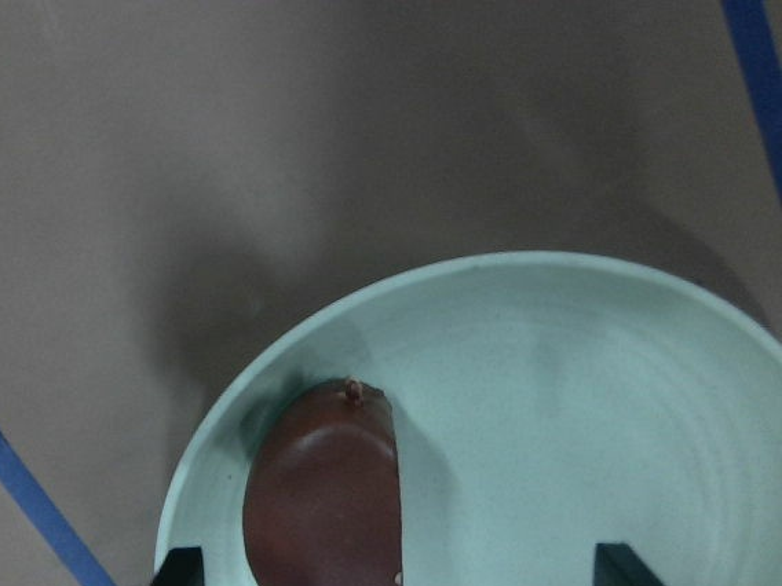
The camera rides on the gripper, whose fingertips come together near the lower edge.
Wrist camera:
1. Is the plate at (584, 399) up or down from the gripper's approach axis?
up
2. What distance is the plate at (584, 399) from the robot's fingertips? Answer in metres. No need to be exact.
0.08 m
